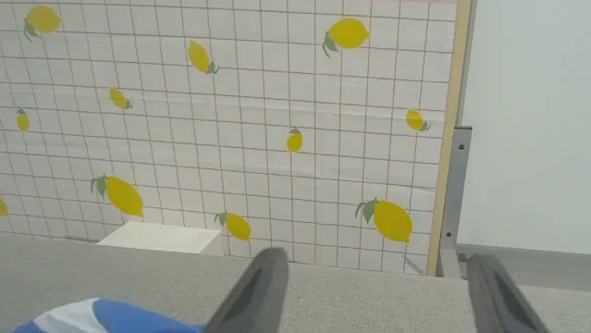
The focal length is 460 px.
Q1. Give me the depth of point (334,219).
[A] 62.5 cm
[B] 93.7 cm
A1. B

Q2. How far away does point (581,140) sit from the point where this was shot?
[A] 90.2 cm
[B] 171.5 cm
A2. A

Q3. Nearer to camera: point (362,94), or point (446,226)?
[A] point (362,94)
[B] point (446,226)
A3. A

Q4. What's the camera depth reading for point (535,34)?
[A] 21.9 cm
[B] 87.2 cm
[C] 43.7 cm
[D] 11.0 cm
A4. B

